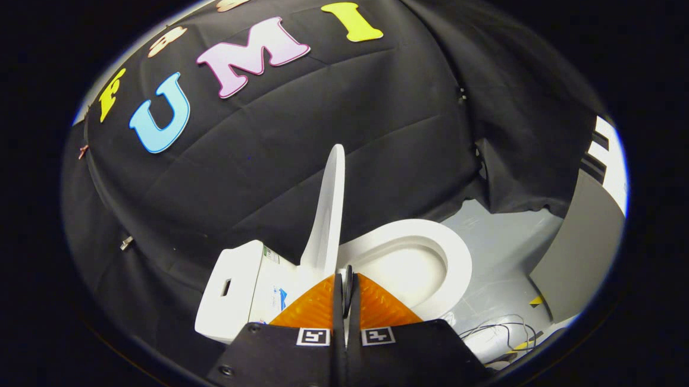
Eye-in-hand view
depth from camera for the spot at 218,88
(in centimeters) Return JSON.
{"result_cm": 47.1}
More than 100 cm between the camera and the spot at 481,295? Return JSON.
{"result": false}
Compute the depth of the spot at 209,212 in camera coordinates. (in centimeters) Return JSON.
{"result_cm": 65.6}
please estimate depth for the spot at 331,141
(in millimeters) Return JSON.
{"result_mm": 667}
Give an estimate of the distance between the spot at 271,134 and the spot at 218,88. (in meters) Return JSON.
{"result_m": 0.293}
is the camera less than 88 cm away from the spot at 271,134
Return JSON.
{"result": true}
